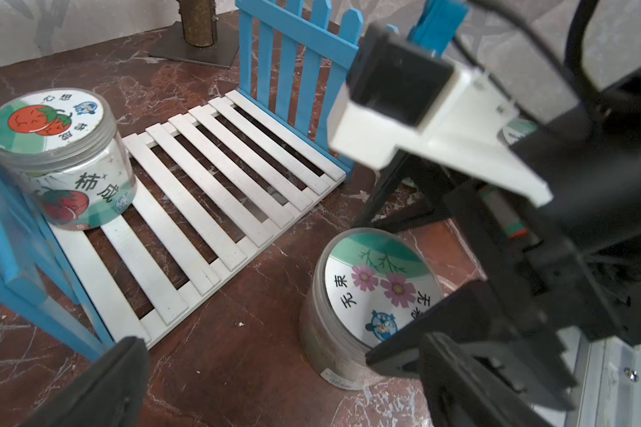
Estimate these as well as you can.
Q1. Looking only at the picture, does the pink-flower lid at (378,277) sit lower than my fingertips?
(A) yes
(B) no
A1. B

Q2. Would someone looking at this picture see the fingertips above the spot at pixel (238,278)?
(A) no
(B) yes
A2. A

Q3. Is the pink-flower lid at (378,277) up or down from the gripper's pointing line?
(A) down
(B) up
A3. A

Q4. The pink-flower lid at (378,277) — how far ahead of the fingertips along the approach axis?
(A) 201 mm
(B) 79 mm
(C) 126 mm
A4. B

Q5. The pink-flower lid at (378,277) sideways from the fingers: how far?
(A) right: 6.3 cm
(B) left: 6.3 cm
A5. A

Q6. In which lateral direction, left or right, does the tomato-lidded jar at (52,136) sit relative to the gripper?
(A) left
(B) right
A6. A

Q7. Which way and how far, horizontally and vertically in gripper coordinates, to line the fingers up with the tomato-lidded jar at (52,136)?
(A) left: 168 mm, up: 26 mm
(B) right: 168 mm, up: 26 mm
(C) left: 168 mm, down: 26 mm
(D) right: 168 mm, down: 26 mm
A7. A

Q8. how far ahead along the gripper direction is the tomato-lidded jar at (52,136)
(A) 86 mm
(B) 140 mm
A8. B

